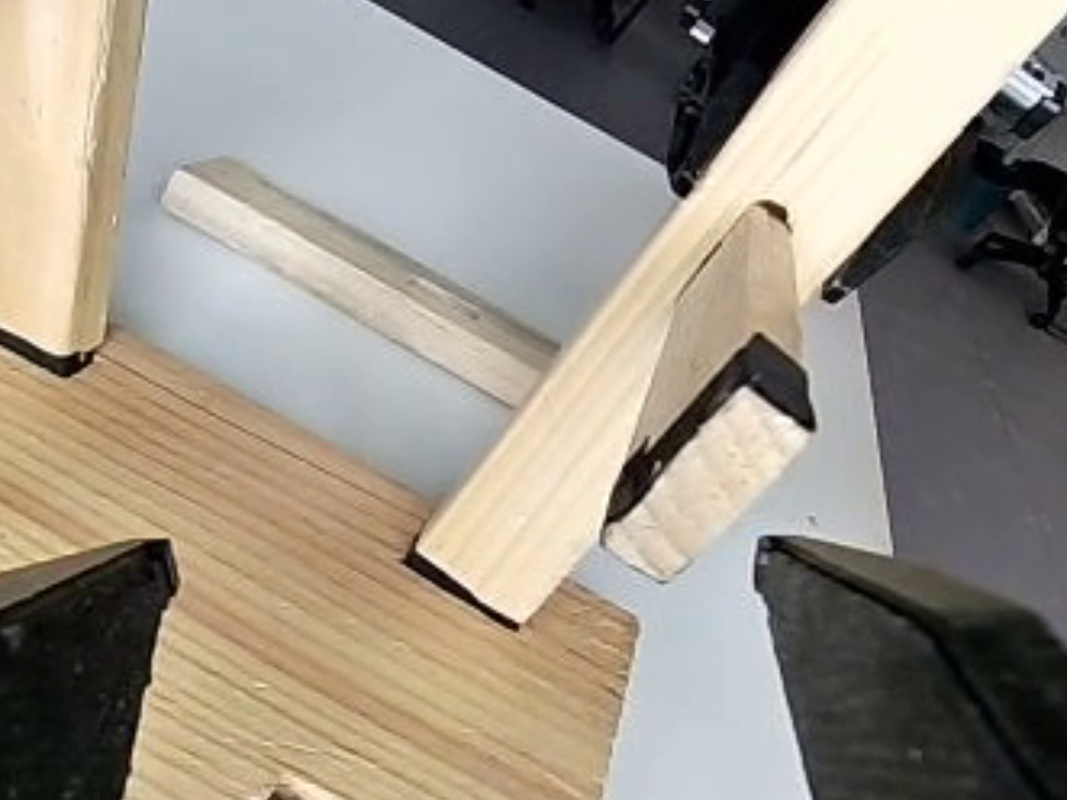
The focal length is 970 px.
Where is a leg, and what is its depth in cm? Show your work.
Location: (791, 182)
Endpoints: (750, 115), (874, 223)
Size in the image = sqrt((874 - 750)^2 + (223 - 115)^2) = 164 px
Real size ≈ 3.2 cm
Distance = focal length * real size / size in the image = 970 * 3.2 / 164 = 18.9 cm
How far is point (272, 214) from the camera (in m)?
0.36
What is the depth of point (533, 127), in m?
0.58
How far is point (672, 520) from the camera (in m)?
0.12
